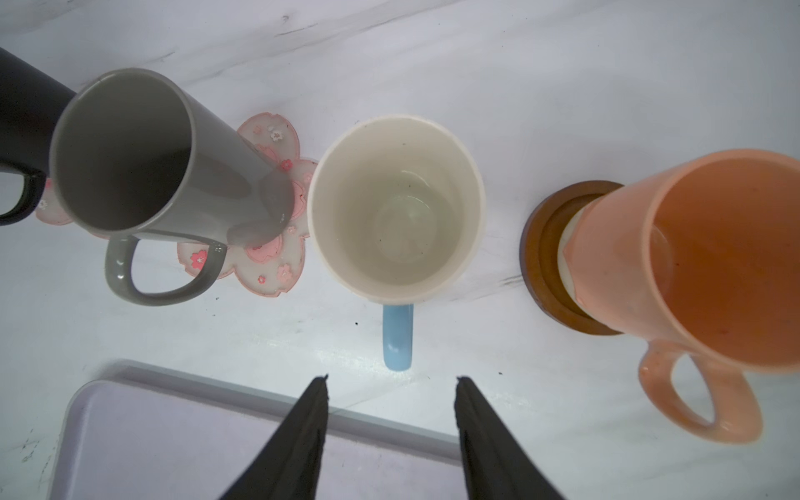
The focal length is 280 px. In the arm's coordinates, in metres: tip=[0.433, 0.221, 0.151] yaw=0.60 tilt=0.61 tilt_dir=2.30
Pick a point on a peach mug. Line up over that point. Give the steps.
Peach mug: pixel (701, 259)
Going straight down, the gripper lands at: (406, 331)
Gap right in the image ≈ 0.190 m
Gap up in the image ≈ 0.053 m
Image right, in the arm's axes = (cos(yaw), sin(yaw)) = (cos(0.60), sin(0.60)) = (0.825, 0.565)
Image up, in the arm's axes = (-sin(yaw), cos(yaw)) = (-0.565, 0.825)
Move = gap right × image right + gap up × image up = 0.190 × (0.825, 0.565) + 0.053 × (-0.565, 0.825) = (0.127, 0.151) m
Goal = tip + move = (0.433, 0.221) + (0.127, 0.151) = (0.560, 0.372) m
Distance to move = √(0.127² + 0.151²) = 0.197 m
Lined up before moving (within 0.02 m)? 0.197 ≥ 0.02, so no
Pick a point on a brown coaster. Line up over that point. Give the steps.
Brown coaster: pixel (544, 259)
Going straight down, the gripper lands at: (406, 331)
Gap right in the image ≈ 0.105 m
Gap up in the image ≈ 0.054 m
Image right, in the arm's axes = (cos(yaw), sin(yaw)) = (cos(0.60), sin(0.60)) = (0.825, 0.565)
Image up, in the arm's axes = (-sin(yaw), cos(yaw)) = (-0.565, 0.825)
Move = gap right × image right + gap up × image up = 0.105 × (0.825, 0.565) + 0.054 × (-0.565, 0.825) = (0.056, 0.104) m
Goal = tip + move = (0.433, 0.221) + (0.056, 0.104) = (0.489, 0.325) m
Distance to move = √(0.056² + 0.104²) = 0.118 m
Lined up before moving (within 0.02 m)? 0.118 ≥ 0.02, so no
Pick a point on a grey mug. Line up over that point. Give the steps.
Grey mug: pixel (142, 159)
Going straight down, the gripper lands at: (406, 331)
Gap right in the image ≈ -0.159 m
Gap up in the image ≈ 0.104 m
Image right, in the arm's axes = (cos(yaw), sin(yaw)) = (cos(0.60), sin(0.60)) = (0.825, 0.565)
Image up, in the arm's axes = (-sin(yaw), cos(yaw)) = (-0.565, 0.825)
Move = gap right × image right + gap up × image up = -0.159 × (0.825, 0.565) + 0.104 × (-0.565, 0.825) = (-0.190, -0.004) m
Goal = tip + move = (0.433, 0.221) + (-0.190, -0.004) = (0.243, 0.217) m
Distance to move = √((-0.190)² + (-0.004)²) = 0.190 m
Lined up before moving (within 0.02 m)? 0.190 ≥ 0.02, so no
